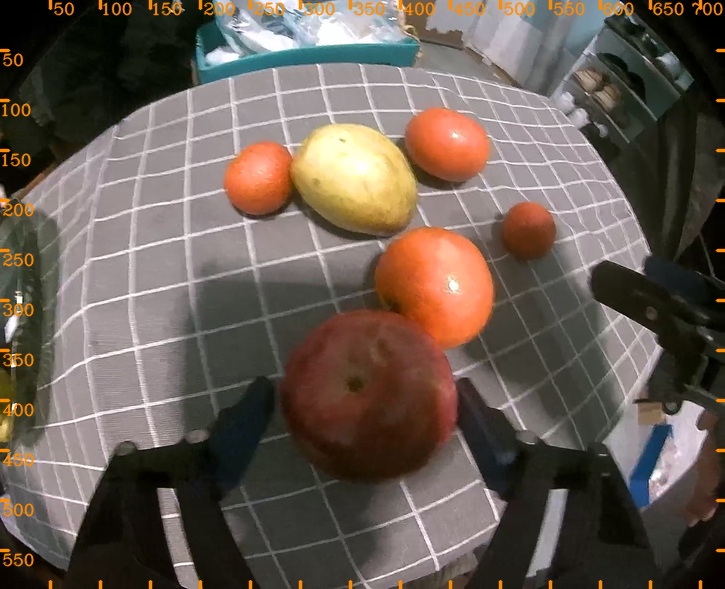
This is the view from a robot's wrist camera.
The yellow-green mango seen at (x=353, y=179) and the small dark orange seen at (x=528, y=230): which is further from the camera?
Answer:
The small dark orange
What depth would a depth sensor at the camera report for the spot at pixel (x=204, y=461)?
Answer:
60 millimeters
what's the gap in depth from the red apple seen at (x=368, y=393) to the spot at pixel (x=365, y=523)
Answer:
25 millimeters
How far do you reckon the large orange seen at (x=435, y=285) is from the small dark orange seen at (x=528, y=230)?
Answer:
114 millimeters
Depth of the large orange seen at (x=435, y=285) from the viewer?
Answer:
114 millimeters
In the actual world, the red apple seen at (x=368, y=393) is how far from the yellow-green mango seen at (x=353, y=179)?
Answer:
98 millimeters
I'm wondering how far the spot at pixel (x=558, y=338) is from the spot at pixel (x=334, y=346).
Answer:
178 millimeters
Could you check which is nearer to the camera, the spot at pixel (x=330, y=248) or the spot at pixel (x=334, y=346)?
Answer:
The spot at pixel (x=334, y=346)
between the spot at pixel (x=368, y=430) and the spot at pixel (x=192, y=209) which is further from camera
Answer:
The spot at pixel (x=192, y=209)
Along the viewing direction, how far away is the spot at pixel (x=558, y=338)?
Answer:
174 millimeters
